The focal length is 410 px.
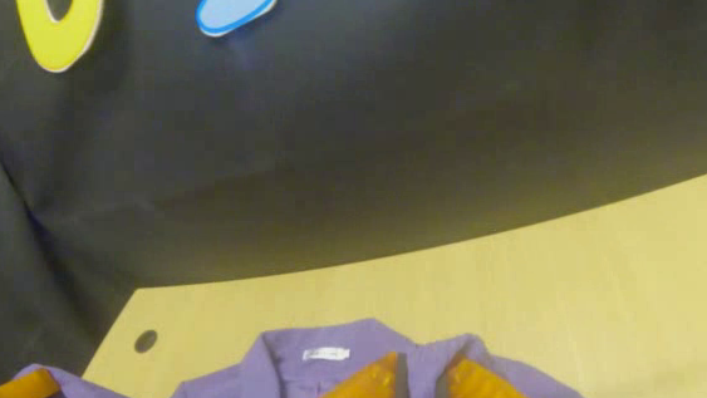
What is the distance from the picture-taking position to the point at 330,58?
1.159 feet

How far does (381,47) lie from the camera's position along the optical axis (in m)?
0.335

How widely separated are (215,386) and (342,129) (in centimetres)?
34.9

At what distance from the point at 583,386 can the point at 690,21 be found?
0.378 meters

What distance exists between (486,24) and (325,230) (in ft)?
1.043

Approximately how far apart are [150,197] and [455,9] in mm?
490

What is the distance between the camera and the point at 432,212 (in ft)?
1.435

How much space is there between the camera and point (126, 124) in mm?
473

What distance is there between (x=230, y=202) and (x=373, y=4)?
0.322 m

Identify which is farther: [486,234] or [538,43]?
[486,234]

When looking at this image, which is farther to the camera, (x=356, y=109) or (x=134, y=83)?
(x=134, y=83)

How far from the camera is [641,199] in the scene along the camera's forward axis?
1.172 ft

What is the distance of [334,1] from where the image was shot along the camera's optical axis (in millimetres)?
318

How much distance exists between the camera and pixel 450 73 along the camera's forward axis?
1.099 ft

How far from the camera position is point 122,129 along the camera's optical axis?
48.0 cm

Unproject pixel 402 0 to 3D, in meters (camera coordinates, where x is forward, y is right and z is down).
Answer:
(0.303, 0.036, -0.191)

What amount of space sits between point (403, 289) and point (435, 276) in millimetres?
38

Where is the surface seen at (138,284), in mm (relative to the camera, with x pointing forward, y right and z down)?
(716, -440, 199)

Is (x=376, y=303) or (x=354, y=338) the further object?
(x=376, y=303)

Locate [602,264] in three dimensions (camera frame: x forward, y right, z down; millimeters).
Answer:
(323, 231, 75)

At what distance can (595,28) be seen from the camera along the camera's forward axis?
10.74 inches

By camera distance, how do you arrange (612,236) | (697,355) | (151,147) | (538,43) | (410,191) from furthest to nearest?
(151,147), (410,191), (612,236), (538,43), (697,355)

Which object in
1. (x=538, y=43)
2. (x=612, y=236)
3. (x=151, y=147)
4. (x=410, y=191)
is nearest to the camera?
(x=538, y=43)
